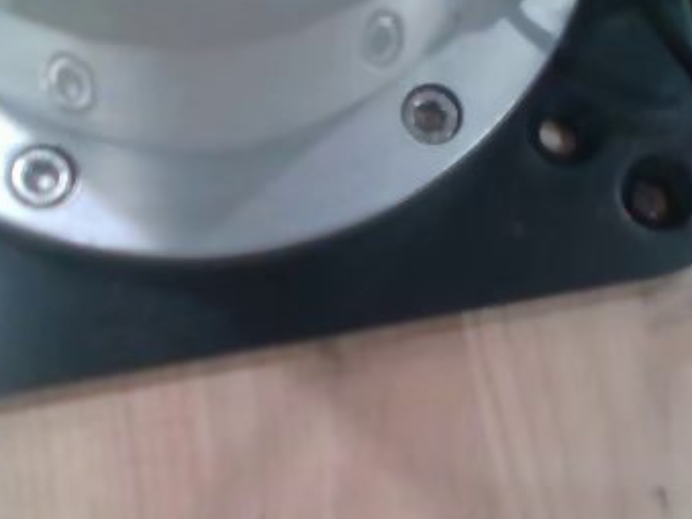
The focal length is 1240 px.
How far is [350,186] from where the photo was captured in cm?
17.7

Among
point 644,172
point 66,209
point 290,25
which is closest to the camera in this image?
point 290,25

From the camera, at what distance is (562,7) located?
0.185 m

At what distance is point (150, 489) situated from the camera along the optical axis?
18.2 centimetres

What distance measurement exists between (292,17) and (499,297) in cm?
6.1

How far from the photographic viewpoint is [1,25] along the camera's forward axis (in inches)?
5.96

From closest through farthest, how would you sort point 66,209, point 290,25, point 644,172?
1. point 290,25
2. point 66,209
3. point 644,172

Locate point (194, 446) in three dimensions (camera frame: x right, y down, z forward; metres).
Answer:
(-0.022, 0.027, 0.184)

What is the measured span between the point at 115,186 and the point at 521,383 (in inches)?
2.66

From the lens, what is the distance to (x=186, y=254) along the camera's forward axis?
17.3 centimetres

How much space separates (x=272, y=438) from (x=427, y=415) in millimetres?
24

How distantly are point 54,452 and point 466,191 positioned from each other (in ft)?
0.237

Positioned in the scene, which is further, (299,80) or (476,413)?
(476,413)

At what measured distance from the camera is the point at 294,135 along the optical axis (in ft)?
0.578

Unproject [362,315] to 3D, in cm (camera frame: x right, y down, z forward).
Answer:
(0.2, 0.8, 18.6)

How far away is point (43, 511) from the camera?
0.180 m

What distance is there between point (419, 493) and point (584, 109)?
0.065 metres

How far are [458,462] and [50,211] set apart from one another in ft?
0.229

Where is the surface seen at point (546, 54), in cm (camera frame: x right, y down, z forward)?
(3.0, -3.0, 18.3)

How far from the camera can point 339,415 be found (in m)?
0.187

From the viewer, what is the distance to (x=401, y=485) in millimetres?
186

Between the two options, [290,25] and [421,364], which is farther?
[421,364]
